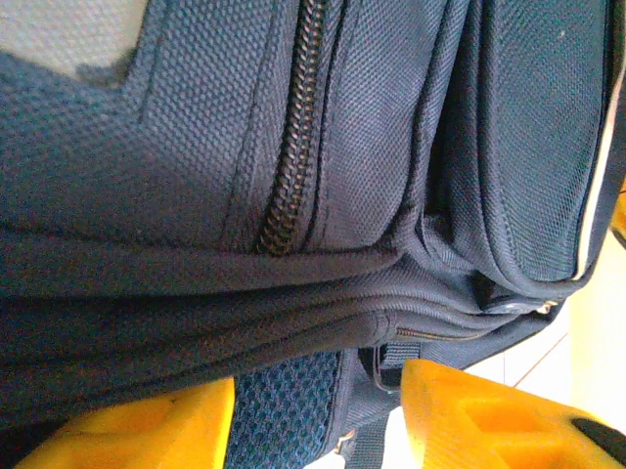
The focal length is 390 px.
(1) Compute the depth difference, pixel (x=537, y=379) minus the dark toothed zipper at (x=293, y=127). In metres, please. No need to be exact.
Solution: 0.33 m
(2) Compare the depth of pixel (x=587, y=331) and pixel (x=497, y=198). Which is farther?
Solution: pixel (x=587, y=331)
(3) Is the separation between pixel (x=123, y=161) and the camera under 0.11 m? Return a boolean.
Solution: true
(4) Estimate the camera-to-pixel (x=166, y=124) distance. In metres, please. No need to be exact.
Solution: 0.07 m
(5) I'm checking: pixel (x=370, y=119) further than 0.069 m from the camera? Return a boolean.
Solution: true
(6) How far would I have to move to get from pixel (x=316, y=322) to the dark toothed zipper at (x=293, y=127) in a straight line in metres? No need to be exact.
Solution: 0.04 m
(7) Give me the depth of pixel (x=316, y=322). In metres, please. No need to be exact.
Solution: 0.09 m
